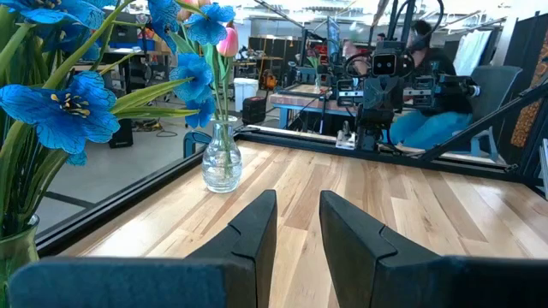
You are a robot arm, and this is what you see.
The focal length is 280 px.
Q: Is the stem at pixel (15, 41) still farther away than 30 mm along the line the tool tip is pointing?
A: Yes.
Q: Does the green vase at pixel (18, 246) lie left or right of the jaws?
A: Left.
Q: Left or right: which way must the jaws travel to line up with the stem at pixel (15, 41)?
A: Left.
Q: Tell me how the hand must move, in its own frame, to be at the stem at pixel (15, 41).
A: 140 mm to the left, then 63 mm up, then 51 mm forward.
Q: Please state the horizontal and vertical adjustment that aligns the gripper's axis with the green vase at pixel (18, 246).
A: 168 mm to the left, then 54 mm down.
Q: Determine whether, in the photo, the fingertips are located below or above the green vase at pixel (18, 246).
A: Above.
